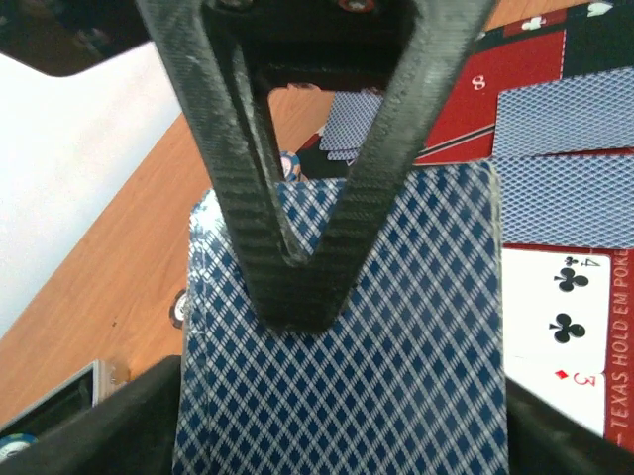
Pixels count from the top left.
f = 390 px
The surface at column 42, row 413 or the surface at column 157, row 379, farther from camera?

The surface at column 42, row 413.

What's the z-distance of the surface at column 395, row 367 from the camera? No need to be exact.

~73 mm.

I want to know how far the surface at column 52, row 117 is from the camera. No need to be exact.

~447 mm.

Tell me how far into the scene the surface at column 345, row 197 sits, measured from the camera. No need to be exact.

~68 mm.

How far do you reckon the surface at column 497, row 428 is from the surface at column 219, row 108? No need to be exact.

~78 mm.

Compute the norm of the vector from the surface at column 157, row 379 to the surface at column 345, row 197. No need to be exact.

~52 mm.

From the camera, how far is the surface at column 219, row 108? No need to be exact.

~68 mm.

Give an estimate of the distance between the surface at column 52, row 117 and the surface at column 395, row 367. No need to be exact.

~519 mm.

